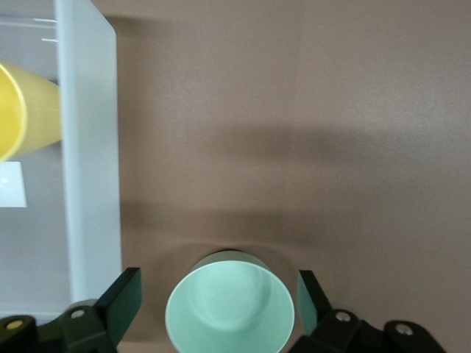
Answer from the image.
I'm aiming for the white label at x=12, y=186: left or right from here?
left
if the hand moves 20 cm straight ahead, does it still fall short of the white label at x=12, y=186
no
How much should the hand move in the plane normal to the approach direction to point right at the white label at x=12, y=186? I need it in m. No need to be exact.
left: 0.21; up: 0.05
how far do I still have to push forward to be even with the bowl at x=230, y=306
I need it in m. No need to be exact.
0.14
